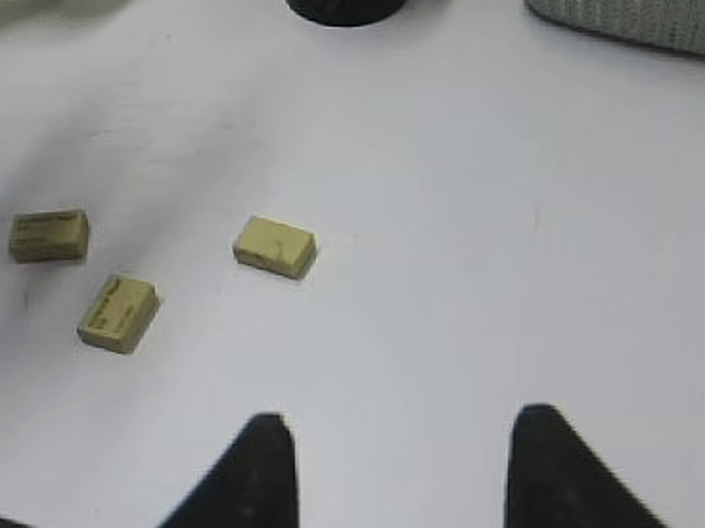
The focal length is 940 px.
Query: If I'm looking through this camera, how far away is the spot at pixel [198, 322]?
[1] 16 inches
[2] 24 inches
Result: [1]
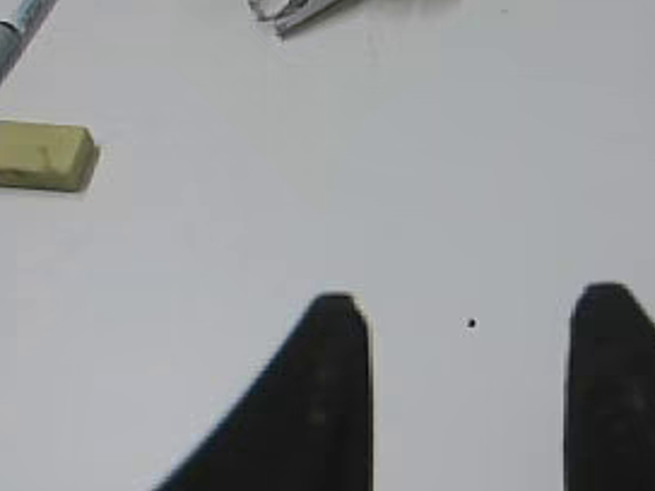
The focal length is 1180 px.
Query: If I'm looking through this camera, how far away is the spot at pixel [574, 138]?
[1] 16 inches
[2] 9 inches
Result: [1]
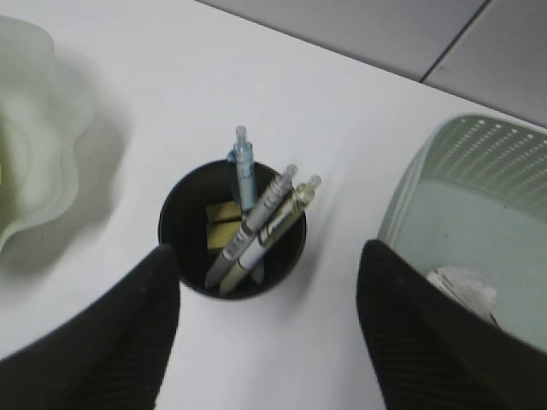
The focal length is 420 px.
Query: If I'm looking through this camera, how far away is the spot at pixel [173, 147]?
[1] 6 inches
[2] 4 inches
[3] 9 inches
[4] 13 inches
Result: [4]
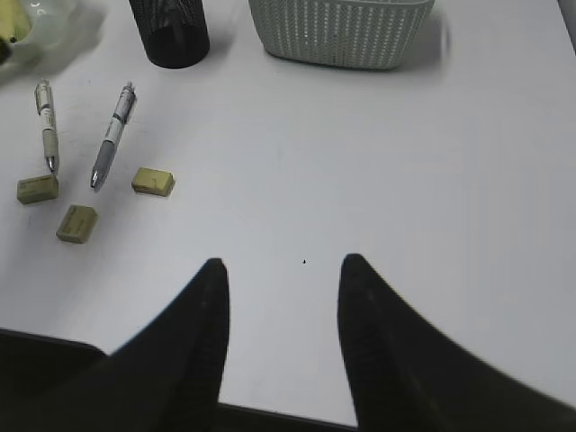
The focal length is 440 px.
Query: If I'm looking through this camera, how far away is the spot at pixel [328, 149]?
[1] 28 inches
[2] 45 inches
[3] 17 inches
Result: [3]
